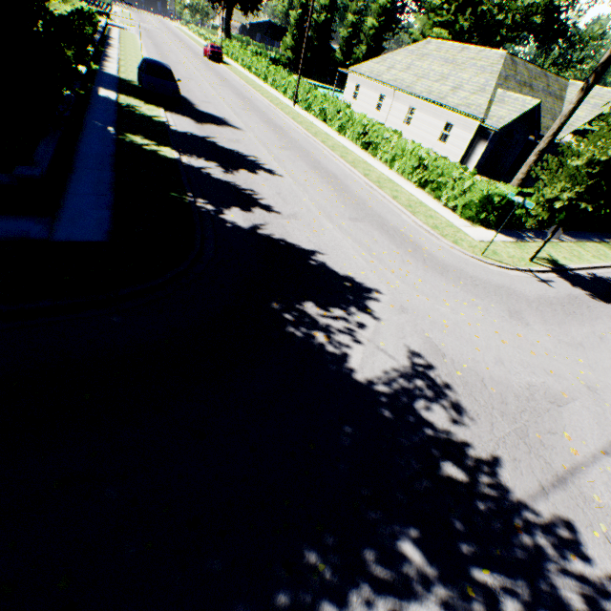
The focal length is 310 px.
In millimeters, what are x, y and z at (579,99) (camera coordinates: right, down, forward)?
(13778, -10328, 15336)

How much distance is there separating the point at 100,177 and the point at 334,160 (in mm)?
12028

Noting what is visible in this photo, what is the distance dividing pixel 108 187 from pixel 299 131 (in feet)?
51.2

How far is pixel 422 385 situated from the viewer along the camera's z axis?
6.07 metres

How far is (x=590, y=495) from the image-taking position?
511 cm

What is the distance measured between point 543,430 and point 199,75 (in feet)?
116

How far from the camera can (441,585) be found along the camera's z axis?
3.70 metres

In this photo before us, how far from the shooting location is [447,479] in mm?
4723

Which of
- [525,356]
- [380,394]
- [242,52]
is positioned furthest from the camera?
[242,52]

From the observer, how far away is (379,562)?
3.72 meters

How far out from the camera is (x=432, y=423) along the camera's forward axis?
545 centimetres

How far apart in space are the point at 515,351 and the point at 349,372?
15.6ft

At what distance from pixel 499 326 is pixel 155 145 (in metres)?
13.7

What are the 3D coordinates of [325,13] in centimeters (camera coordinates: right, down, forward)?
(315, -4696, 4919)

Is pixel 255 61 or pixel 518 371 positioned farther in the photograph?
pixel 255 61

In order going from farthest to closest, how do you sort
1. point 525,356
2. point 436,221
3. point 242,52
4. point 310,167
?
1. point 242,52
2. point 310,167
3. point 436,221
4. point 525,356

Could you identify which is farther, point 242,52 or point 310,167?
point 242,52

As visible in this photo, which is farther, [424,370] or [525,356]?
[525,356]

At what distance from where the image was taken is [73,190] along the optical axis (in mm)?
8219

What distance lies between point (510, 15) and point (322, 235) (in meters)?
62.2

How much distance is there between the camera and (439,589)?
12.0 ft

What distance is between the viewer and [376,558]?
3.74 metres

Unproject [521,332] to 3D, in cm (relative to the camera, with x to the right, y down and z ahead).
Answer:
(593, 75, 838)
